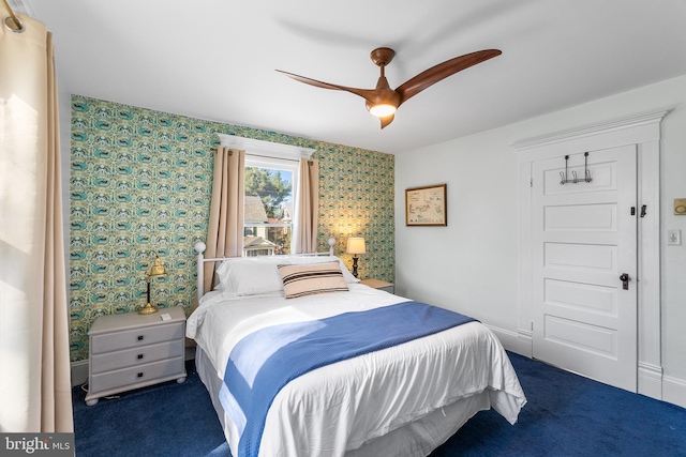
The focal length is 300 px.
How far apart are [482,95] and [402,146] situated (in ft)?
5.41

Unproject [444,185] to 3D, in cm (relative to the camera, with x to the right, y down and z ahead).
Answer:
(132, -56, 397)

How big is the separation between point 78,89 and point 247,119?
135 centimetres

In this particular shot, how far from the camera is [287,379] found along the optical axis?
1.38 meters

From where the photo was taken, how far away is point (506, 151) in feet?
11.1

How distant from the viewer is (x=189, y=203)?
309 cm

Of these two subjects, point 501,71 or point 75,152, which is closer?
point 501,71

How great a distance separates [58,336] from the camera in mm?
1303

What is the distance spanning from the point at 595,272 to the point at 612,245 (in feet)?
0.91

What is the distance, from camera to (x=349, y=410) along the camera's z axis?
1.41 meters

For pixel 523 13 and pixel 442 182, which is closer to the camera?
pixel 523 13

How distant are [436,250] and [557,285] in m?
1.43

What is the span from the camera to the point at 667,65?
7.09 ft

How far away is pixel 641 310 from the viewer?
98.7 inches

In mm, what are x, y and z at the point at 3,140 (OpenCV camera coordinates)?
(-1235, -320, 1107)

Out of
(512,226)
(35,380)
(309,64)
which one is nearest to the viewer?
(35,380)

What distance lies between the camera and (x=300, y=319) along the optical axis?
212 cm

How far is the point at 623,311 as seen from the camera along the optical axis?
2600 mm

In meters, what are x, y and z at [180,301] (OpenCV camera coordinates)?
(-1.63, 0.73, 3.05)

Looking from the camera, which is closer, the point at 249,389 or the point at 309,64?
the point at 249,389

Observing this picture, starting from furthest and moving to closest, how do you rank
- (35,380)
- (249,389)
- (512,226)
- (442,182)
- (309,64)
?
(442,182) > (512,226) > (309,64) > (249,389) > (35,380)

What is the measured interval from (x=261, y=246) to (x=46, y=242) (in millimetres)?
2352

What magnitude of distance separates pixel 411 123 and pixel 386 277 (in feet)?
7.59
